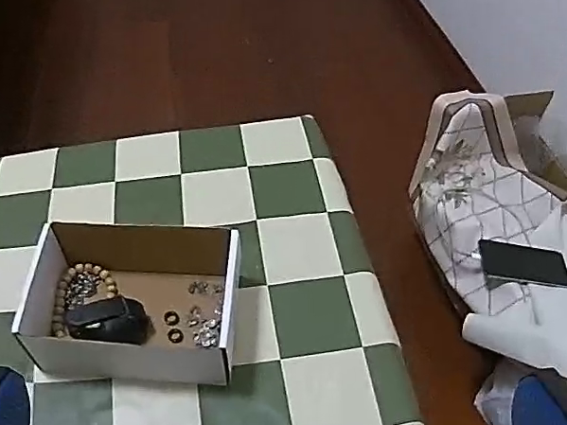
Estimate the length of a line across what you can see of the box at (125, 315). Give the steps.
Actual span ≈ 13.9 cm
Edges: (123, 378), (128, 225)
Span in pixels = √((128 - 123)² + (378 - 225)²) = 153 px
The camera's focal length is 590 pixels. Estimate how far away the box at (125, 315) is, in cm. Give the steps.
Distance from the camera = focal length × actual span / span in pixels = 590 × 13.9 / 153 = 53.6 cm
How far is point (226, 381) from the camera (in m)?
0.49
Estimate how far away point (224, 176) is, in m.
0.66
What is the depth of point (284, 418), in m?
0.47
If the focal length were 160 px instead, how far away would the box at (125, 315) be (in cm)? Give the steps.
Distance from the camera = focal length × actual span / span in pixels = 160 × 13.9 / 153 = 14.5 cm
